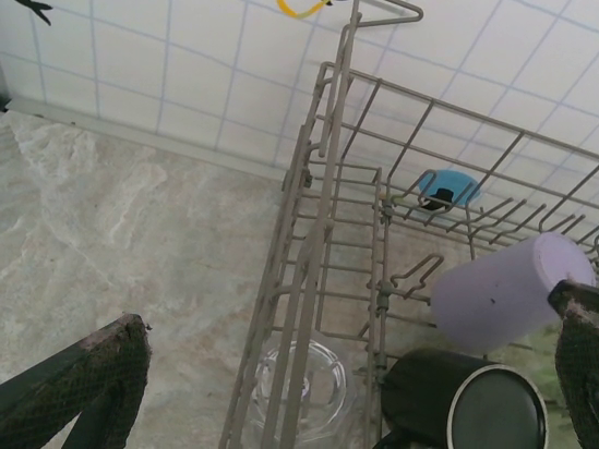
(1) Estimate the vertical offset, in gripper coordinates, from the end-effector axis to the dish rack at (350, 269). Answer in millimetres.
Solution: down 212
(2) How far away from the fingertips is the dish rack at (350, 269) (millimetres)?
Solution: 363
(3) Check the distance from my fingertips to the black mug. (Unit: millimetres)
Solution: 218
